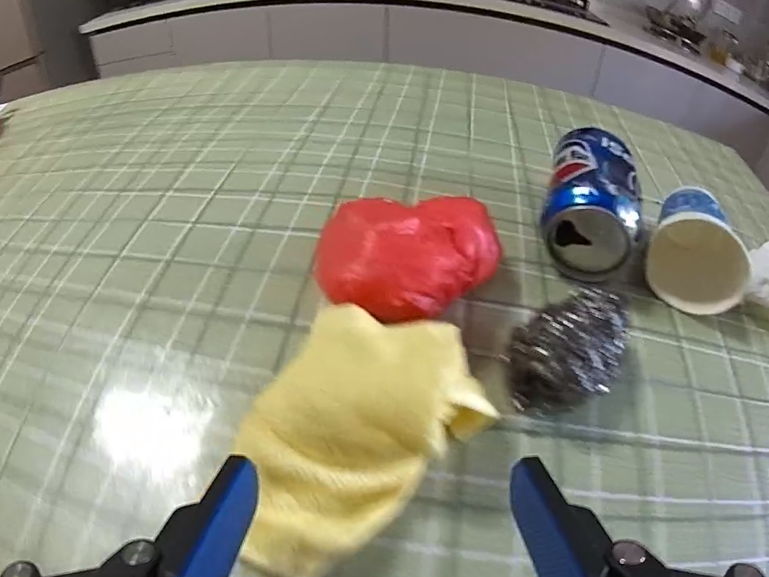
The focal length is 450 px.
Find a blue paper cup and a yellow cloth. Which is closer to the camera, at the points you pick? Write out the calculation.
Blue paper cup: pixel (698, 264), depth ≈ 22.2 cm
Yellow cloth: pixel (341, 435), depth ≈ 15.4 cm
Compare the depths: 15.4 < 22.2
Closer: yellow cloth
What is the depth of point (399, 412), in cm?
15.4
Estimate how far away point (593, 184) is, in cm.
22.0
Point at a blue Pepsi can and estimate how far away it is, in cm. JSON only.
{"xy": [588, 224], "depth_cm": 22.3}
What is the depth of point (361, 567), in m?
0.157
